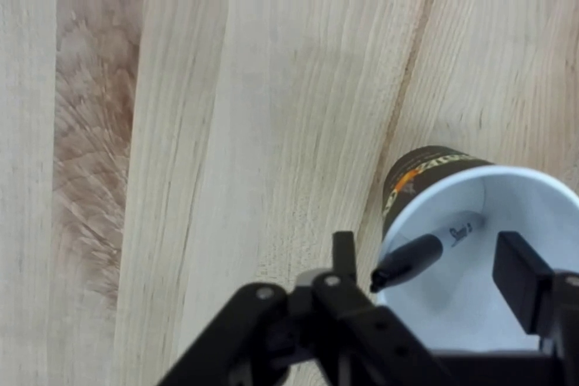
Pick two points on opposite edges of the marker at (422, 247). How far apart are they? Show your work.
Physical span ≈ 1.2 cm
Edge pixels: (417, 238), (432, 263)
Span in the image = sqrt((432 - 417)^2 + (263 - 238)^2) = 29 px
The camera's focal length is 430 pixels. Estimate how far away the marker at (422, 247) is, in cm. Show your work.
Depth = focal length * physical span / span in the image = 430 * 1.2 / 29 = 17.8 cm
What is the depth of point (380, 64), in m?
0.241
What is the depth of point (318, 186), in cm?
26.4
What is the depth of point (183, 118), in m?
0.245
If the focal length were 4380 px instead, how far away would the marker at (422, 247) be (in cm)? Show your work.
Depth = focal length * physical span / span in the image = 4380 * 1.2 / 29 = 181.2 cm
